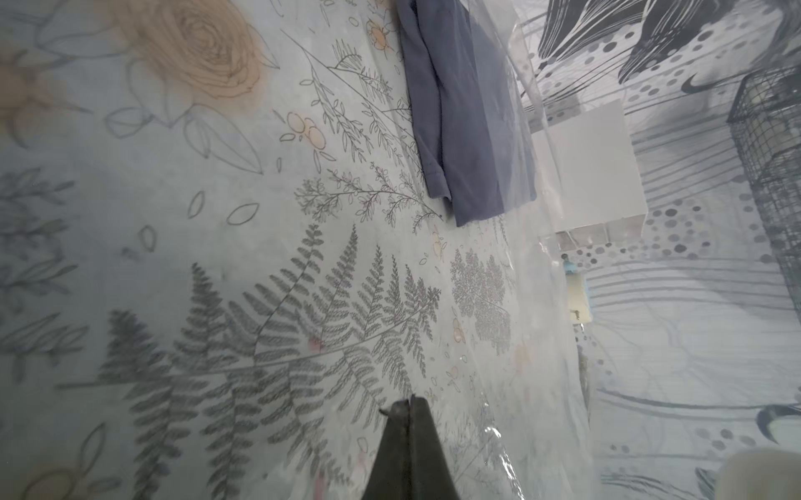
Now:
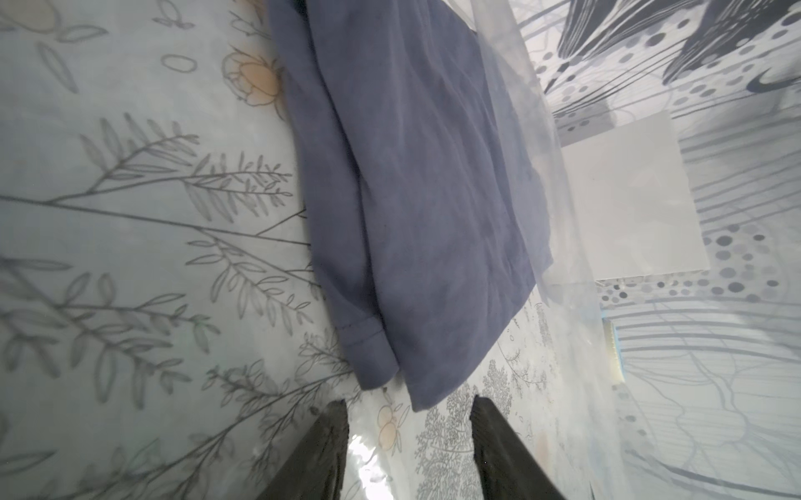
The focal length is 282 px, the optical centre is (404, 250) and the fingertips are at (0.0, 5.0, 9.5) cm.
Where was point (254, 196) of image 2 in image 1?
[380, 93]
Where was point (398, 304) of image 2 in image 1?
[453, 161]
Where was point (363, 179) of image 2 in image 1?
[442, 87]
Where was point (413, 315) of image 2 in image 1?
[460, 168]
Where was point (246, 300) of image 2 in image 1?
[380, 140]
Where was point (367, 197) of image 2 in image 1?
[444, 95]
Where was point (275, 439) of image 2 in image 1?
[393, 210]
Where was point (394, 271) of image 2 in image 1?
[453, 140]
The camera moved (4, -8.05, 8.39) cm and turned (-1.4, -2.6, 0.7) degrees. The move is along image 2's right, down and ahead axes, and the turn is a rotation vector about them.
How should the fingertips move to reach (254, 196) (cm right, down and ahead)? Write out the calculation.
In image 1: (380, 93)
Lens distortion: small
With the camera's turn undone = (380, 93) rotated by (1.4, 2.6, -0.7) degrees = (391, 85)
Shift in x = 391 - 254 = 137 px
Pixels from centre = 391 - 404 = -13 px
Depth = (focal length * move right - pixels from centre * move ahead) / shift = (282 * 4 - (-13) * 8.39) / 137 = (1128 - (-109.07)) / 137 = 1237.07 / 137 = 9.0 cm
Right of the camera = (x - centre x) * depth / focal length = (254 - 404) * 9.0 / 282 = -4.8 cm
Down from the camera = (y - centre y) * depth / focal length = (196 - 250) * 9.0 / 282 = -1.7 cm
From the fingertips = (right, down, depth) - fingertips = (-4.8, -1.7, 9.0) - (0.0, 5.0, 9.5) = (-4.8, -6.7, -0.5) cm
Between the fingers? no
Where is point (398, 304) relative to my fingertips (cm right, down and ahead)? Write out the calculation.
In image 1: (453, 161)
Lens distortion: small, but non-square pixels can throw off triangulation
Estimated depth ≈ 11.2 cm
Right of the camera = (x - centre x) * depth / focal length = (398 - 404) * 11.2 / 282 = -0.2 cm
Down from the camera = (y - centre y) * depth / focal length = (304 - 250) * 11.2 / 282 = 2.1 cm
From the fingertips = (right, down, depth) - fingertips = (-0.2, 2.1, 11.2) - (0.0, 5.0, 9.5) = (-0.2, -2.9, 1.7) cm
Between the fingers? no
